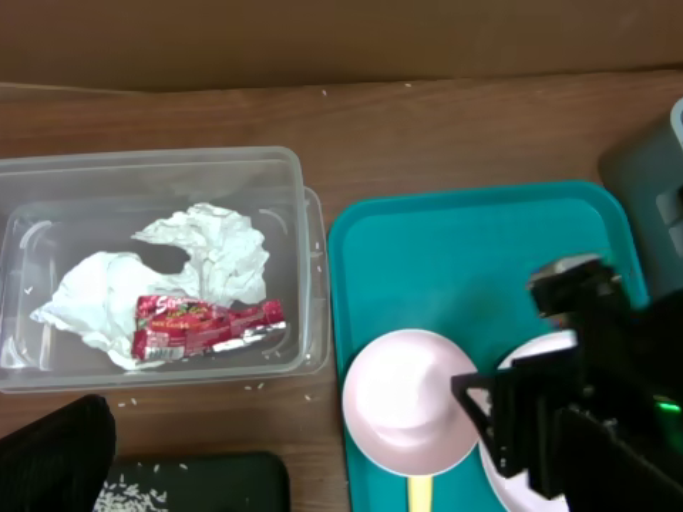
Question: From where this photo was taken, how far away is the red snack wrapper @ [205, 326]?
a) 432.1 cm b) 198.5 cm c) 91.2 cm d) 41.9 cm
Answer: d

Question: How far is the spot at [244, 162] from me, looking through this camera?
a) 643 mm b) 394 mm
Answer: b

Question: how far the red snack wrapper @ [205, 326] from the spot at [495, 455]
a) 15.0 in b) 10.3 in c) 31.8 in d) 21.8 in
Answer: b

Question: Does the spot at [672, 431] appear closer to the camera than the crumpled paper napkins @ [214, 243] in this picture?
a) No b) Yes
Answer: b

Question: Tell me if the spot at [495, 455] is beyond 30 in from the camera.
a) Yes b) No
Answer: b

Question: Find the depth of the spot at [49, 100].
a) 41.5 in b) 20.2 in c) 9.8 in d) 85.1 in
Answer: b

